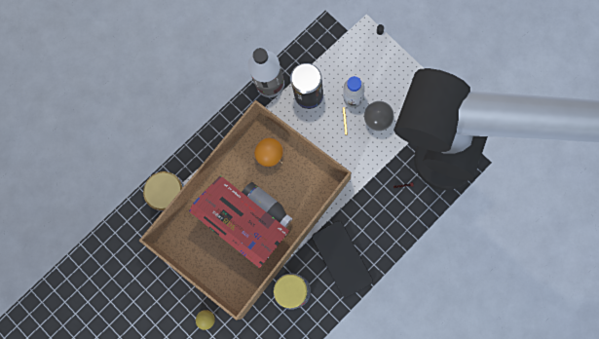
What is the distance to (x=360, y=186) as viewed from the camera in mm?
1360

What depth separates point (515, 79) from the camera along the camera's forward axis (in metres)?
2.118

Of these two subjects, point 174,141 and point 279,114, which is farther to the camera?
point 174,141

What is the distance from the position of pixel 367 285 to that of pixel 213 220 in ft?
1.158

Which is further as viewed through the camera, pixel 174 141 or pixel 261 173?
pixel 174 141

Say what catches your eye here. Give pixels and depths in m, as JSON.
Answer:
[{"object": "bottle", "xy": [354, 92], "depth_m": 1.312}, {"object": "ball", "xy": [379, 116], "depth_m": 1.321}, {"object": "can", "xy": [307, 86], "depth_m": 1.286}, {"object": "phone", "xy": [342, 259], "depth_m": 1.324}]

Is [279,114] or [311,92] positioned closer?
[311,92]

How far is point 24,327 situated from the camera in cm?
135.3

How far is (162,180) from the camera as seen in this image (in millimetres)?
1358

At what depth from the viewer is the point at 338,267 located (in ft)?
4.334

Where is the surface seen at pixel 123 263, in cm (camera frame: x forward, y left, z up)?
(136.5, 38.1, -20.3)

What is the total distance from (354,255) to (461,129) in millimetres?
402

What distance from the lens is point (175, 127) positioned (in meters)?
2.170

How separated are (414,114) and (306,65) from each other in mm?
340

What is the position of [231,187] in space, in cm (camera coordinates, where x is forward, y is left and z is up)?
(130.1, 14.2, -3.8)

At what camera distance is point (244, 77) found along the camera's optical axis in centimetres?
218.8

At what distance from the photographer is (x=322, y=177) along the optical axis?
1.367 metres

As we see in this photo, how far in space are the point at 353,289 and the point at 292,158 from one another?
317 millimetres
